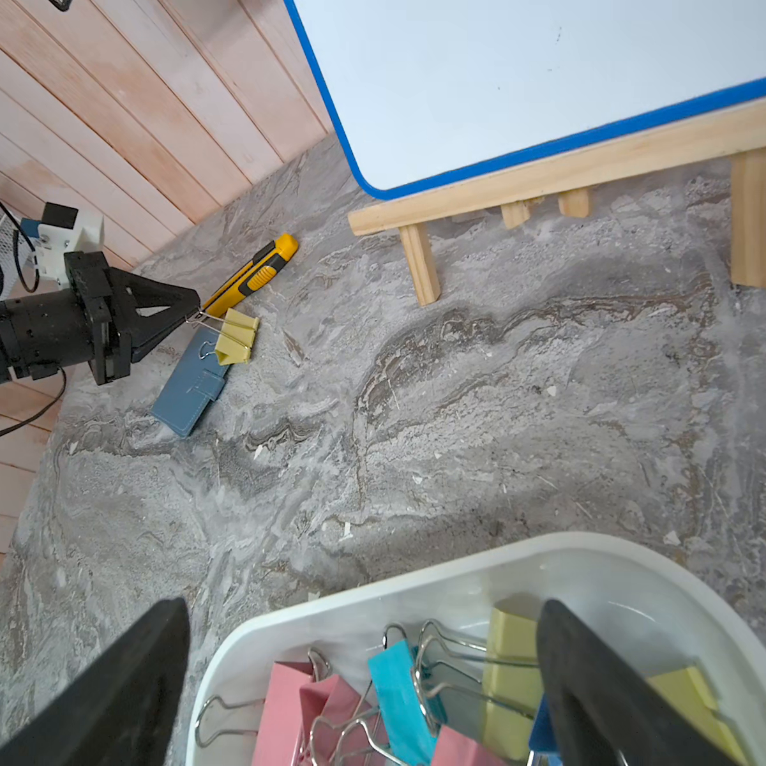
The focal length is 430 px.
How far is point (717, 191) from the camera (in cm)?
24.2
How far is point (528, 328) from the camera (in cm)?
27.7
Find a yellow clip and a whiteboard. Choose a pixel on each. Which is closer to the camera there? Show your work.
Yellow clip: pixel (239, 328), depth ≈ 44.2 cm
Whiteboard: pixel (465, 89), depth ≈ 21.4 cm
Depths: 21.4 < 44.2
Answer: whiteboard
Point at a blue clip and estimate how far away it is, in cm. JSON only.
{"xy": [192, 389], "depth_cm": 45.1}
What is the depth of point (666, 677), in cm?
16.7
